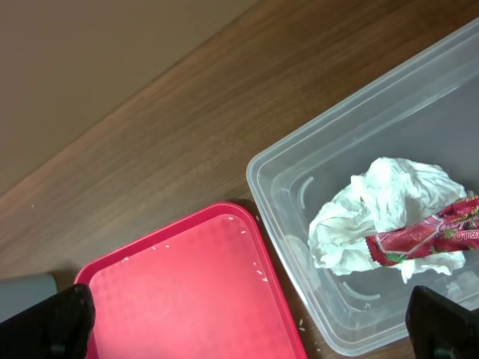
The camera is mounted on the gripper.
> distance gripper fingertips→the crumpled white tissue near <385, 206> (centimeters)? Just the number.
25.9
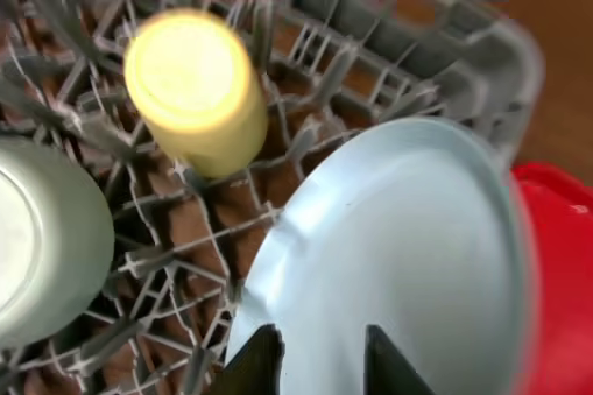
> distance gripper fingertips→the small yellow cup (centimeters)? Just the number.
13.1
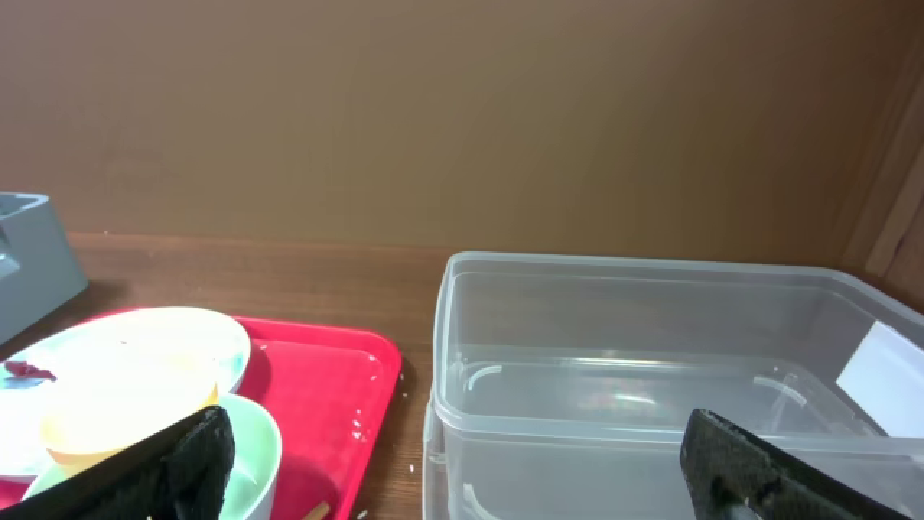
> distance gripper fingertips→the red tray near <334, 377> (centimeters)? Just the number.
31.4
